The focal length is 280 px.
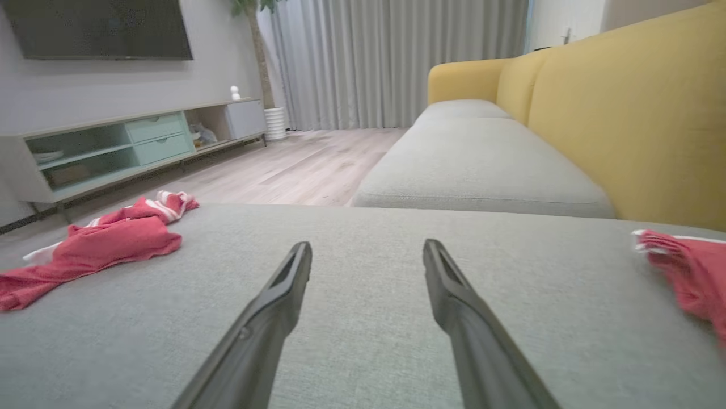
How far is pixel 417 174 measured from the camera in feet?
2.221

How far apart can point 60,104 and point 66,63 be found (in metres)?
0.260

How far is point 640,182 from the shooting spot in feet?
1.674

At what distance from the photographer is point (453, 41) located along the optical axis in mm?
3014

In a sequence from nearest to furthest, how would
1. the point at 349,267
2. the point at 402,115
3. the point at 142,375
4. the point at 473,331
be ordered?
1. the point at 473,331
2. the point at 142,375
3. the point at 349,267
4. the point at 402,115

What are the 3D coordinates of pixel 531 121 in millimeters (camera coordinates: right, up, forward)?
(781, 489, 1281)

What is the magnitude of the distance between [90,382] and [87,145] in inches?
89.76

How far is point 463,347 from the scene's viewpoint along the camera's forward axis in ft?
0.229

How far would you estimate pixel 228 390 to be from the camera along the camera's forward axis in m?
0.055

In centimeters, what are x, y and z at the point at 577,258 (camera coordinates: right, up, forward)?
(23.0, -3.4, 29.5)

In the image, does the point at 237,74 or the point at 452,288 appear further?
the point at 237,74

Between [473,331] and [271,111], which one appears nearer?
[473,331]

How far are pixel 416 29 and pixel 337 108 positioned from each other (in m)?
1.274

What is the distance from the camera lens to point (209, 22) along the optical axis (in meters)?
2.574

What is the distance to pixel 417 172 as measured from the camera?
0.681 m

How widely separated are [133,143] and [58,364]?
2.091m

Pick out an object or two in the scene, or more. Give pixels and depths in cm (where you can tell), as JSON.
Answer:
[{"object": "red cloth", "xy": [686, 278]}, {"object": "garment", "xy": [102, 243], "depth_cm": 33.3}]

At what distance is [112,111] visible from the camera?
1.904m
